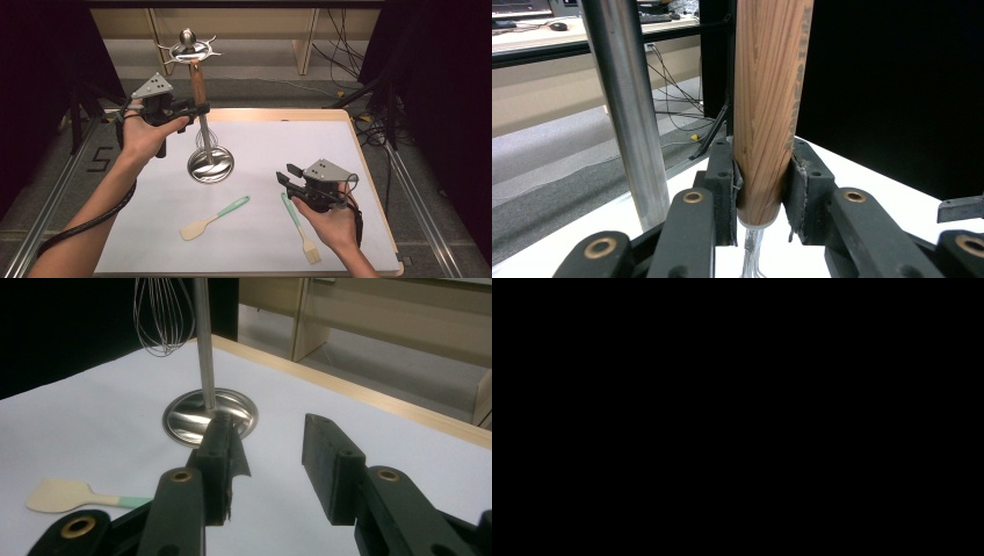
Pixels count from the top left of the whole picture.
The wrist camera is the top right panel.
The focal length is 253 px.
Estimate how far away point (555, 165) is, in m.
1.645
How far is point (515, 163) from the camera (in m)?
1.642
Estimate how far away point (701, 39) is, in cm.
145.1
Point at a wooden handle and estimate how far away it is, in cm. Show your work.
Pixel: (767, 104)
Endpoints: (734, 111), (798, 113)
Size in pixels = √((798 - 734)² + (113 - 111)²) = 64 px
True size ≈ 2.1 cm
Depth = focal length × true size / size in pixels = 253 × 2.1 / 64 = 8.3 cm
